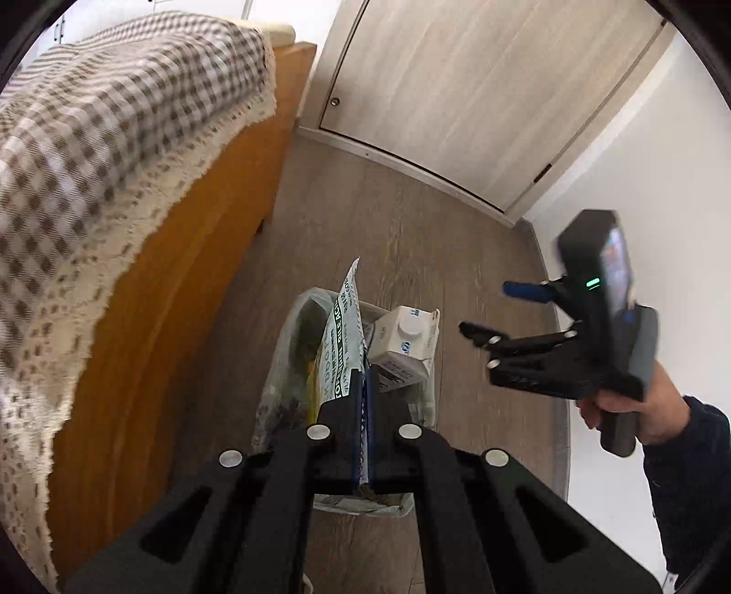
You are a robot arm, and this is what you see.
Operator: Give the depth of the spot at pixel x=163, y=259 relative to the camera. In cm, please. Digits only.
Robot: 17.9
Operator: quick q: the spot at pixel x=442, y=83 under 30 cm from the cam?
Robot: No
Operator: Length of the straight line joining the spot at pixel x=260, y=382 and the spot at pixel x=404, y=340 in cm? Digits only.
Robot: 28.4
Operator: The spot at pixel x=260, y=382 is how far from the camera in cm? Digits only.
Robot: 46.1
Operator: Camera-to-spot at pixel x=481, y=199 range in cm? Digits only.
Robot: 96.6
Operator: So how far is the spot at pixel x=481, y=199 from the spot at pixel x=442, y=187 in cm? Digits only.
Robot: 16.7
